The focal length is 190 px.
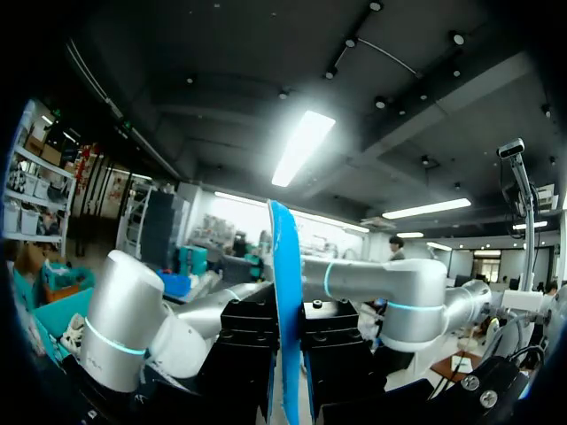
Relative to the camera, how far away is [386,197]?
3.811 m

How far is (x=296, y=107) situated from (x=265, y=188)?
2638mm

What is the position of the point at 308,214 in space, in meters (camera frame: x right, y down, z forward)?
(0.512, -0.064, 4.738)

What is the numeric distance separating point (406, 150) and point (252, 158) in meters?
2.963

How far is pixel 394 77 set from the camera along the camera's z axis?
129.2 cm

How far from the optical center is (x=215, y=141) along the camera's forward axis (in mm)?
3391

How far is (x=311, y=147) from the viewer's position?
7.078 ft

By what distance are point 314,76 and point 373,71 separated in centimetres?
67.3

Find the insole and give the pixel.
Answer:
[285,320]

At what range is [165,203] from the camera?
59.93 inches

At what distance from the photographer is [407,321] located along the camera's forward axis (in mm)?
250

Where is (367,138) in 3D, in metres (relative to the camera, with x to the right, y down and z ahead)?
(1.079, -1.081, 2.253)

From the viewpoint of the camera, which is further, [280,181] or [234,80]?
[280,181]

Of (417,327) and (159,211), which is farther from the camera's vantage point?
(159,211)

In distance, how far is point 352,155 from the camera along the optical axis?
2578 mm

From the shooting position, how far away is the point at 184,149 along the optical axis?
3759 mm

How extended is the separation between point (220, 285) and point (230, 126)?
2.516 m

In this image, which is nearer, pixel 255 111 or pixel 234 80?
pixel 234 80
